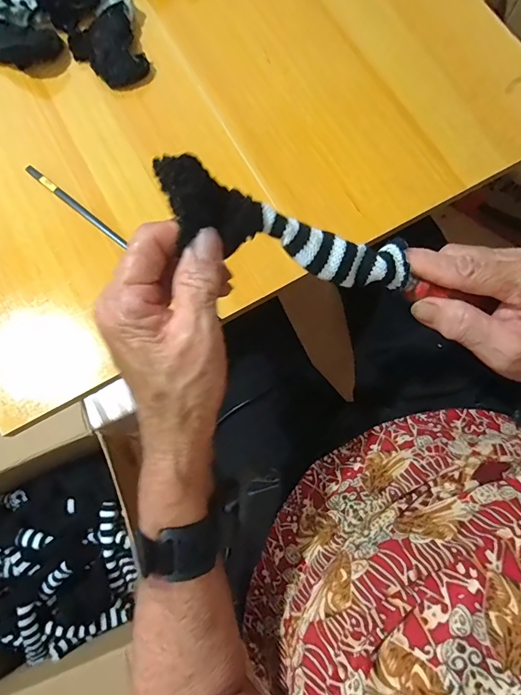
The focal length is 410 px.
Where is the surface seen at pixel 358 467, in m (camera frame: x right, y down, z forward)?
(0.077, 0.095, 0.326)

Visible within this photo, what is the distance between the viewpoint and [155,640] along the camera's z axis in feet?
0.79

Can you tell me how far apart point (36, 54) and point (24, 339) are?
299mm

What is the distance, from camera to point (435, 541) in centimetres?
24.1

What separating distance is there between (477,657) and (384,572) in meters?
0.06

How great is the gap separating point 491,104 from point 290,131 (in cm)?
19.3

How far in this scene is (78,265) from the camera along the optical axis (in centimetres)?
37.3

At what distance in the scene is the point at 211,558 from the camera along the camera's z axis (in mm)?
253

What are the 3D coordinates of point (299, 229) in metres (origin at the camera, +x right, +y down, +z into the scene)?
(0.021, -0.064, 0.227)

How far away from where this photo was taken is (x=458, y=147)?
388mm

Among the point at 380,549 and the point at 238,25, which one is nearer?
the point at 380,549

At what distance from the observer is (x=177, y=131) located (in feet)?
1.33

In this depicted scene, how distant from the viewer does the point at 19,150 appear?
1.301 ft

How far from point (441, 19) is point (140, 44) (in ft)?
0.99

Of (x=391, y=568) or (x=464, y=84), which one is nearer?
(x=391, y=568)

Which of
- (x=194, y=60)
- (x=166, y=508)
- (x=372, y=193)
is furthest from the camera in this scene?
(x=194, y=60)

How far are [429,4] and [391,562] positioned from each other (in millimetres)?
512

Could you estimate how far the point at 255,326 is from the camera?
1.385 ft

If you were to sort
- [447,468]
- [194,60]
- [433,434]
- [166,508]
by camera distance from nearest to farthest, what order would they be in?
[166,508]
[447,468]
[433,434]
[194,60]

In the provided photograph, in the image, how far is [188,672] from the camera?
0.24 meters

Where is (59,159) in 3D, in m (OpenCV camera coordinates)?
(-0.192, -0.179, 0.395)

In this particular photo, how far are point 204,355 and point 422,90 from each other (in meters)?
0.37

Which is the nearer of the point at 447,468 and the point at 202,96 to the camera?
the point at 447,468
